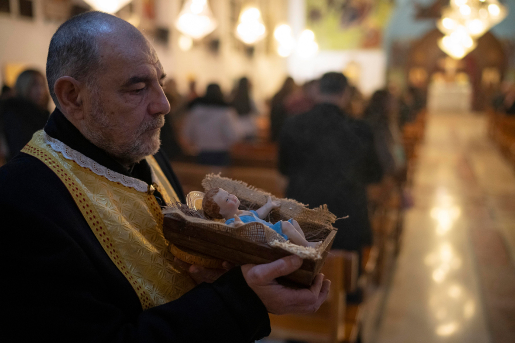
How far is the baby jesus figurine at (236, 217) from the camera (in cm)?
113.4
